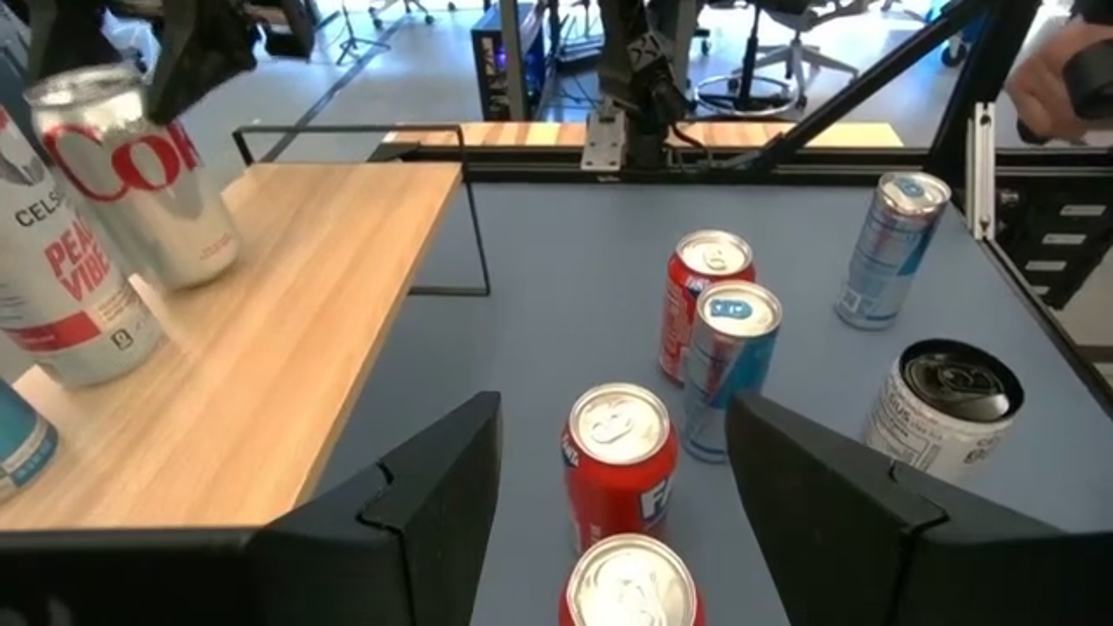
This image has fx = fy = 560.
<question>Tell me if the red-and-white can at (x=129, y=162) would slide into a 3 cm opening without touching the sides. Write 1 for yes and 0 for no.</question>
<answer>0</answer>
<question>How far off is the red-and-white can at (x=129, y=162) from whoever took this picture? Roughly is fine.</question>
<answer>30 cm</answer>
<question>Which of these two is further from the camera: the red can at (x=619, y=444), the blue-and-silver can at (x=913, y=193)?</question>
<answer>the blue-and-silver can</answer>
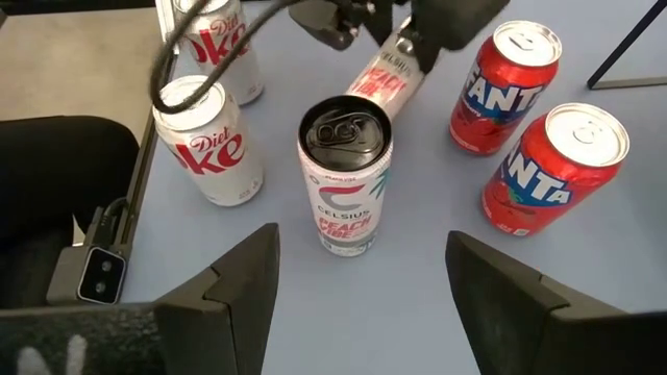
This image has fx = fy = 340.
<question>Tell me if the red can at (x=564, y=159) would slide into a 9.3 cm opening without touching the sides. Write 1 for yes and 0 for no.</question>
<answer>1</answer>
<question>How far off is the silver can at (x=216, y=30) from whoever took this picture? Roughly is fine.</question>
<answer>32 cm</answer>
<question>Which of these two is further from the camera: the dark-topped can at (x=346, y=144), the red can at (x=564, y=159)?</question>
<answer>the red can</answer>
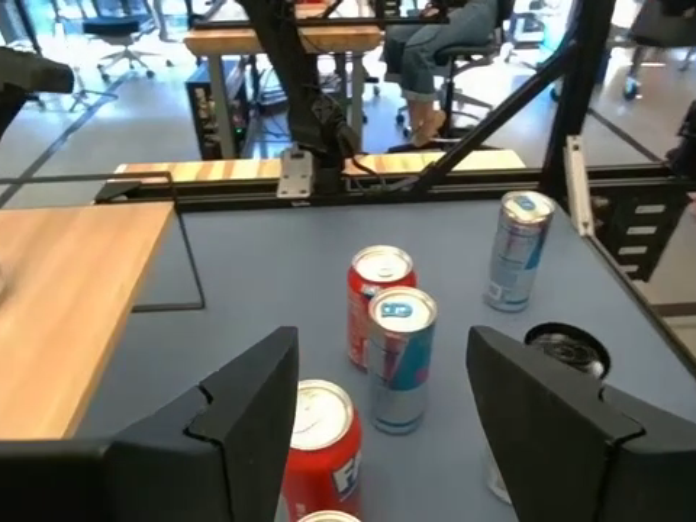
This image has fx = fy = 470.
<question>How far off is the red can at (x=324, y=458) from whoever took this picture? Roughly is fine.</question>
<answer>30 cm</answer>
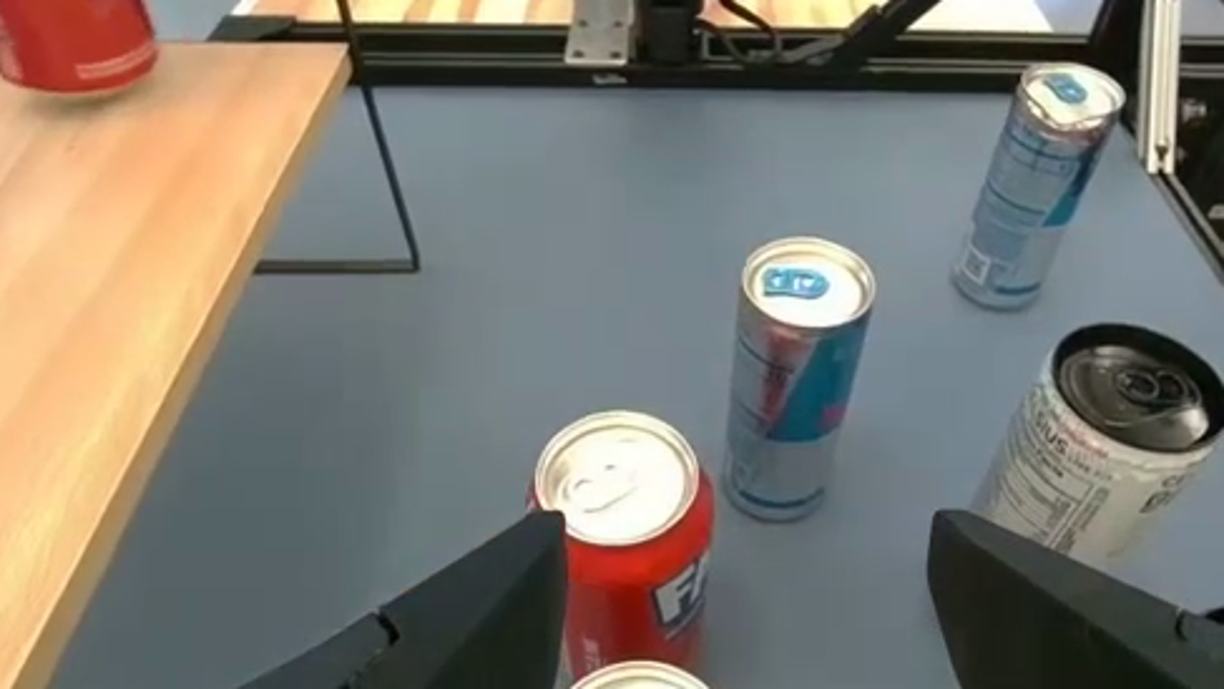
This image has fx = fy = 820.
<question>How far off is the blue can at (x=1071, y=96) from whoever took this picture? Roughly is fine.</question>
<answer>42 cm</answer>
